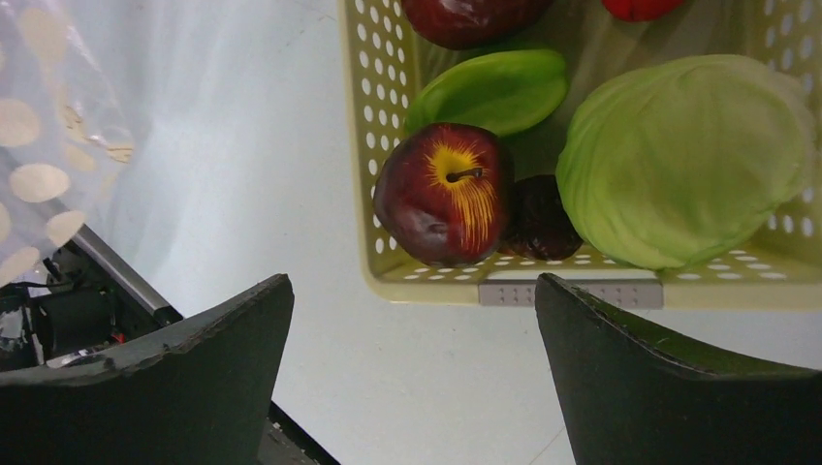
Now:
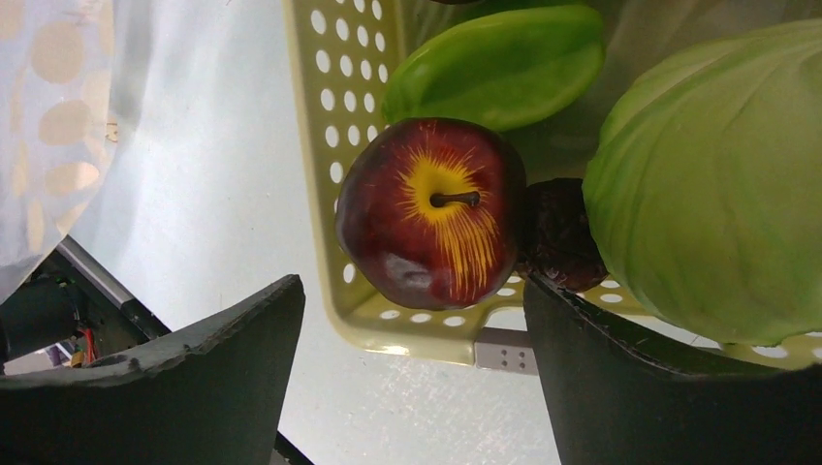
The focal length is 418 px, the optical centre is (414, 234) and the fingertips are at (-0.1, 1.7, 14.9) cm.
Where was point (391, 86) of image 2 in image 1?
[412, 107]
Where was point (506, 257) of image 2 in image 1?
[501, 216]
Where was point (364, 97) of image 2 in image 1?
[392, 116]
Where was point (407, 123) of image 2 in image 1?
[429, 126]
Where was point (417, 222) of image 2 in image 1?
[439, 188]
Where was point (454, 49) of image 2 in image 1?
[461, 78]
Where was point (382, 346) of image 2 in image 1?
[406, 297]
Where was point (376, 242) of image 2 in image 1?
[408, 202]
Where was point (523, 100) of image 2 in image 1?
[511, 115]
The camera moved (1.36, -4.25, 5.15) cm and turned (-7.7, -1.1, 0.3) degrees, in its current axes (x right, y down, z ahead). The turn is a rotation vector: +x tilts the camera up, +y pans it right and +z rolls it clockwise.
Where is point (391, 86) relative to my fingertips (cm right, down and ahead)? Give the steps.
Match in image 1: (412, 107)
Lens distortion: small
Corrected for the turn = (412, 107) rotated by (7.7, 1.1, -0.3) degrees = (419, 43)
Parallax in y = 43 − 86 = -43 px
Pixels from centre = 43 − 234 = -191 px
Depth = (focal length × move down − pixels from centre × move ahead) ÷ parallax = (418 × (-4.25) − (-191) × 5.15) ÷ (-43) = (-1776.5 − (-983.65)) ÷ (-43) = -792.85 ÷ (-43) = 18.4 cm
Right of the camera = (x − centre x) × depth ÷ focal length = (391 − 414) × 18.4 ÷ 418 = -1.0 cm
Down from the camera = (y − centre y) × depth ÷ focal length = (86 − 234) × 18.4 ÷ 418 = -6.5 cm
From the fingertips = (right, down, depth) − fingertips = (-1.0, -6.5, 18.4) − (-0.1, 1.7, 14.9) = (-0.9, -8.2, 3.5) cm
Would the fingertips close on that exact spot? no
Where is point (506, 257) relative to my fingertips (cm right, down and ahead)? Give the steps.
Match in image 1: (501, 216)
Lens distortion: small
Corrected for the turn = (501, 216) rotated by (7.7, 1.1, -0.3) degrees = (511, 158)
Parallax in y = 158 − 257 = -99 px
Pixels from centre = 158 − 234 = -76 px
Depth = (focal length × move down − pixels from centre × move ahead) ÷ parallax = (418 × (-4.25) − (-76) × 5.15) ÷ (-99) = (-1776.5 − (-391.4)) ÷ (-99) = -1385.1 ÷ (-99) = 14.0 cm
Right of the camera = (x − centre x) × depth ÷ focal length = (506 − 414) × 14.0 ÷ 418 = 3.1 cm
Down from the camera = (y − centre y) × depth ÷ focal length = (257 − 234) × 14.0 ÷ 418 = 0.8 cm
From the fingertips = (right, down, depth) − fingertips = (3.1, 0.8, 14.0) − (-0.1, 1.7, 14.9) = (3.2, -0.9, -0.9) cm
Would the fingertips close on that exact spot? maybe
